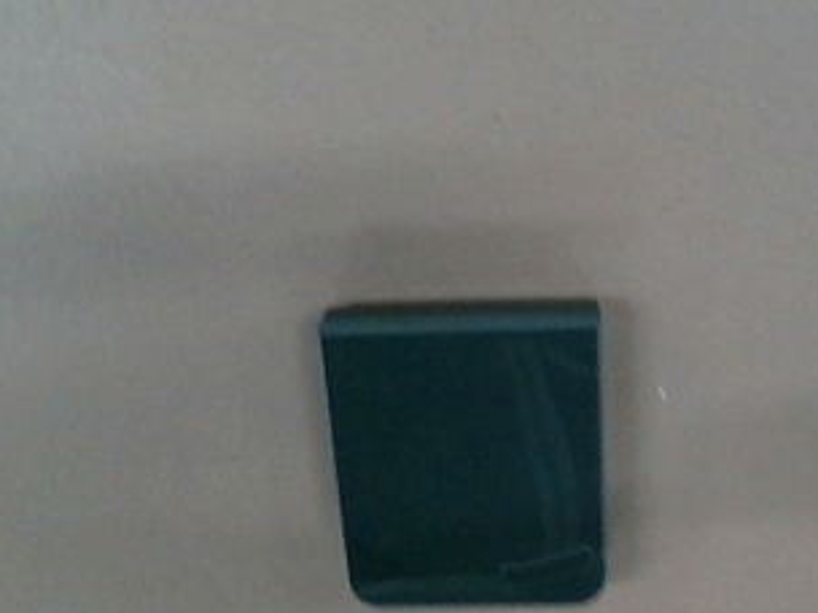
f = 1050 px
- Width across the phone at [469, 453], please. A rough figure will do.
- 70 mm
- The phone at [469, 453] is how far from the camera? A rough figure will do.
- 270 mm
